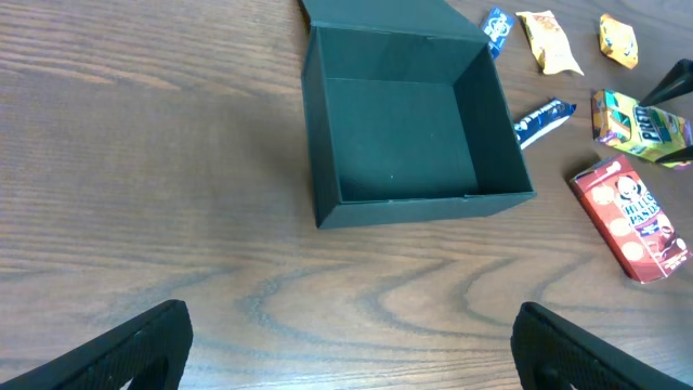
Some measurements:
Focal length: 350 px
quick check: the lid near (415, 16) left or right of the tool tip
Right

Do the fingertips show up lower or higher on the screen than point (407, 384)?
Higher

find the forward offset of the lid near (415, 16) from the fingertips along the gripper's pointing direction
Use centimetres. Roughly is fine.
37 cm

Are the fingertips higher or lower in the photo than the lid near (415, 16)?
Lower

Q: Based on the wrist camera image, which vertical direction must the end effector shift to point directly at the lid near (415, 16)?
Up

